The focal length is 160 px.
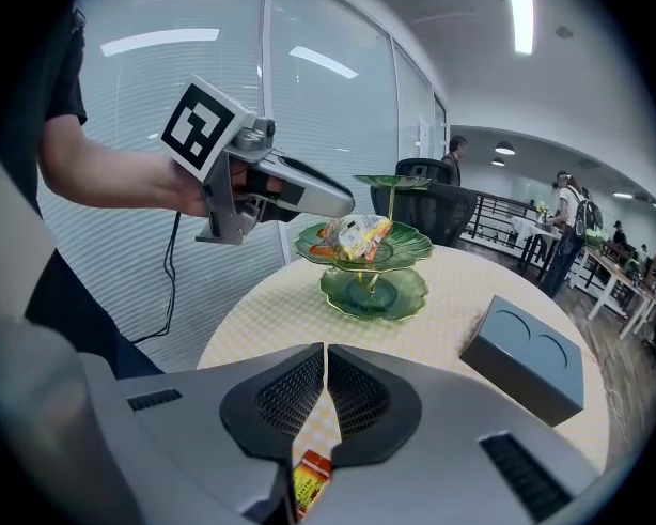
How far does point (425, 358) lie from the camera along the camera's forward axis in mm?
230

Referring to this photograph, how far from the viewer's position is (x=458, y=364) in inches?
8.09

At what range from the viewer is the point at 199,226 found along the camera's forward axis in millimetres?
485

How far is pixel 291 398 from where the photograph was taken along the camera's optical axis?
6.4cm

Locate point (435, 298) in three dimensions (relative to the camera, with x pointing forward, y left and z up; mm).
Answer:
(357, -271, -91)

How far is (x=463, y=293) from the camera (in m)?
0.358

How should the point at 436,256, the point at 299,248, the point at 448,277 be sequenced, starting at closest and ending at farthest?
the point at 299,248, the point at 448,277, the point at 436,256

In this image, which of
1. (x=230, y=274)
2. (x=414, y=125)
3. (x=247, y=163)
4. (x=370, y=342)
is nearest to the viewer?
(x=247, y=163)

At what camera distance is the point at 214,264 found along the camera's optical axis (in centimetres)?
56.4

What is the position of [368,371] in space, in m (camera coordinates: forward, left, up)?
(0.065, -0.019, -0.050)

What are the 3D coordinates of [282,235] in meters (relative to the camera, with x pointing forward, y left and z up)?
(0.730, 0.212, 0.125)

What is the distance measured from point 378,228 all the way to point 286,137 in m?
0.664

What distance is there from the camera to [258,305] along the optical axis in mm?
381

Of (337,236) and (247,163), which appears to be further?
(337,236)

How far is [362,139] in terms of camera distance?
853mm

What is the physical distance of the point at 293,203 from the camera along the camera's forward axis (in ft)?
0.487

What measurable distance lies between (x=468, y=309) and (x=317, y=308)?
0.368 metres

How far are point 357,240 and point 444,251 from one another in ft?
1.987

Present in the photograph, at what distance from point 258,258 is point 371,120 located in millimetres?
1102

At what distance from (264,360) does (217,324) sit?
774mm

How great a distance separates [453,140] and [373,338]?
237.8cm

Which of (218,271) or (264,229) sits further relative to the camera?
(264,229)

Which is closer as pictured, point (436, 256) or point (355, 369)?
point (355, 369)
